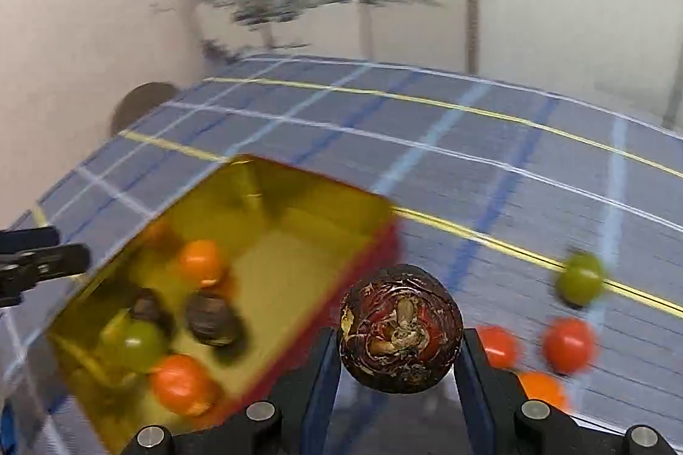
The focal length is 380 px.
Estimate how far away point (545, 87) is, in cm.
78.3
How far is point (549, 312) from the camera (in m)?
0.237
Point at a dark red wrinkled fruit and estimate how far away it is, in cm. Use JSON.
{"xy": [400, 329], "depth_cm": 10.0}
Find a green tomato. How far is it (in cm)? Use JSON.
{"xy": [581, 279], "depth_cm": 22.1}
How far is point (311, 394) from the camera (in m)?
0.084
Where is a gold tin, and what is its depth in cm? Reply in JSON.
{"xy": [277, 201], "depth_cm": 33.3}
